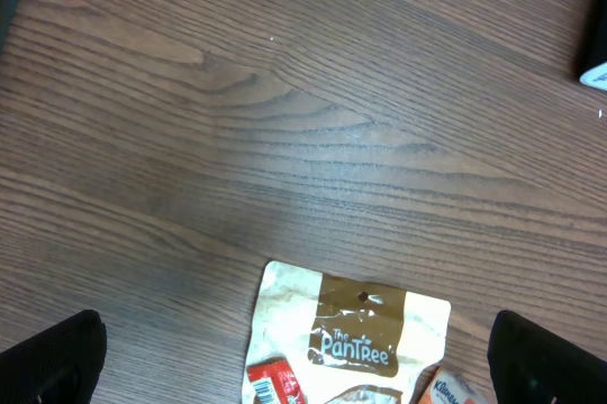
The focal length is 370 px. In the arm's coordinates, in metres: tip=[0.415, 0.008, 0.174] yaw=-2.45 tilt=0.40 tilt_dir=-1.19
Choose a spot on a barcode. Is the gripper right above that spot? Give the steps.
Barcode: pixel (263, 387)
Spot straight below the gripper: (259, 229)
Gap right in the image ≈ 0.003 m
Gap up in the image ≈ -0.114 m
Image right, in the arm's axes = (cos(yaw), sin(yaw)) = (cos(-2.45), sin(-2.45)) = (-0.770, -0.638)
Image up, in the arm's axes = (-sin(yaw), cos(yaw)) = (0.638, -0.770)
Move = gap right · image right + gap up · image up = 0.003 · (-0.770, -0.638) + (-0.114) · (0.638, -0.770) = (-0.075, 0.086) m
Target = tip + move = (0.415, 0.008) + (-0.075, 0.086) = (0.340, 0.094) m
Distance to move = √((-0.075)² + 0.086²) = 0.114 m
Lined up (within 0.02 m)? 0.114 ≥ 0.02, so no
